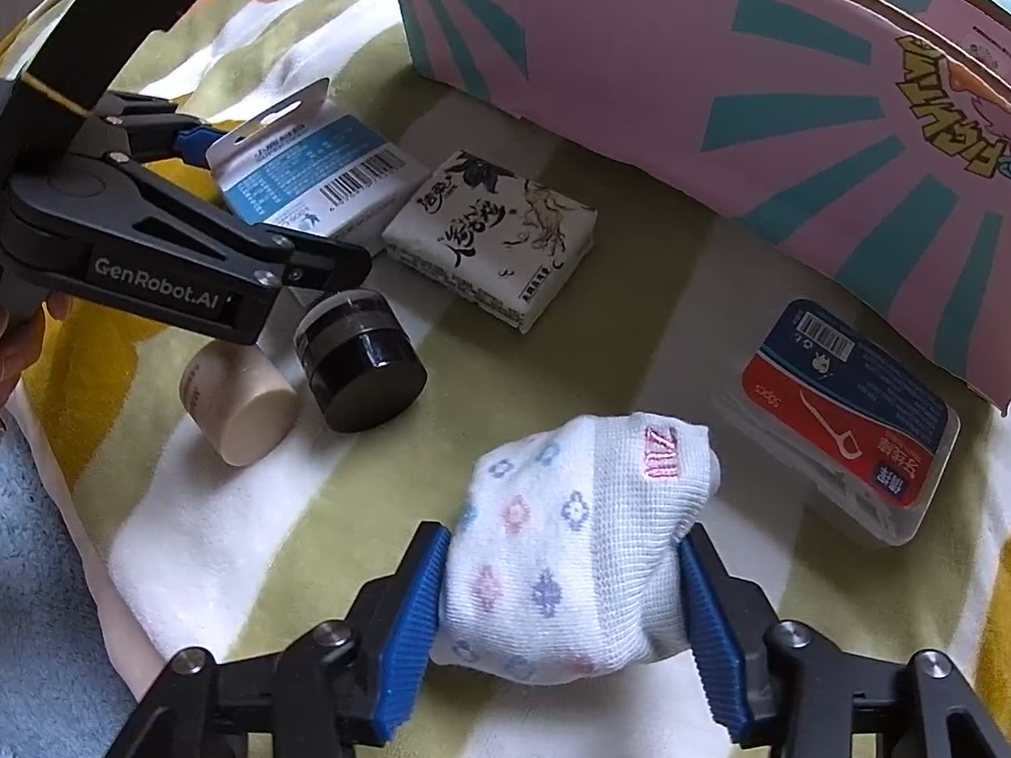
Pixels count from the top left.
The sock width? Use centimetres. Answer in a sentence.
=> That'd be about 4.8 centimeters.
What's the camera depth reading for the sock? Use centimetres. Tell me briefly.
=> 9.4 centimeters or so.
